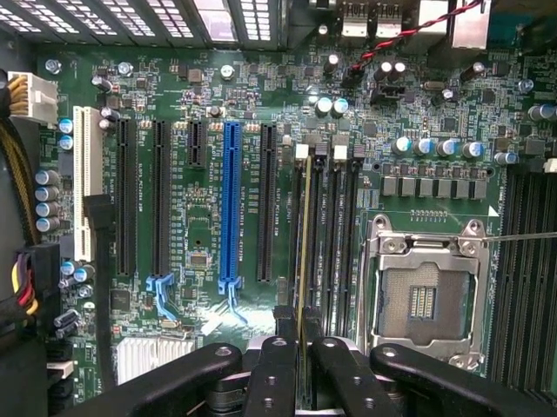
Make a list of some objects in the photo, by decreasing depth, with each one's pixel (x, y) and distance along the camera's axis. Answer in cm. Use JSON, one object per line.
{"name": "silver cylindrical capacitor", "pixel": [70, 315], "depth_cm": 20.5}
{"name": "silver cylindrical capacitor", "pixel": [84, 273], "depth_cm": 19.9}
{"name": "silver cylindrical capacitor", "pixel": [49, 208], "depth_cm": 19.6}
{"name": "silver cylindrical capacitor", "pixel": [45, 224], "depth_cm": 19.6}
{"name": "silver cylindrical capacitor", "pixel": [501, 158], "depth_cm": 19.5}
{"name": "silver cylindrical capacitor", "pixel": [43, 177], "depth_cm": 19.4}
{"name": "black expansion slot", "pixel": [268, 136], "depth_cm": 19.4}
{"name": "black expansion slot", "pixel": [125, 196], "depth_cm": 19.4}
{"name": "green computer motherboard", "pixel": [229, 175], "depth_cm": 19.3}
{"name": "silver cylindrical capacitor", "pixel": [401, 145], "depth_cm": 19.1}
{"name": "black expansion slot", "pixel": [197, 145], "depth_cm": 19.1}
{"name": "silver cylindrical capacitor", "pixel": [446, 148], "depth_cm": 19.1}
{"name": "silver cylindrical capacitor", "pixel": [421, 147], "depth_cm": 19.1}
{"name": "silver cylindrical capacitor", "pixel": [473, 149], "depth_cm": 19.1}
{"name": "black expansion slot", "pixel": [161, 130], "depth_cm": 19.0}
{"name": "silver cylindrical capacitor", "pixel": [323, 106], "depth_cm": 19.0}
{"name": "silver cylindrical capacitor", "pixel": [100, 82], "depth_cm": 18.6}
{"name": "white expansion slot", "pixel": [88, 135], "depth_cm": 18.6}
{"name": "silver cylindrical capacitor", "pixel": [475, 69], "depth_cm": 18.4}
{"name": "silver cylindrical capacitor", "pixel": [384, 69], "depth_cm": 18.4}

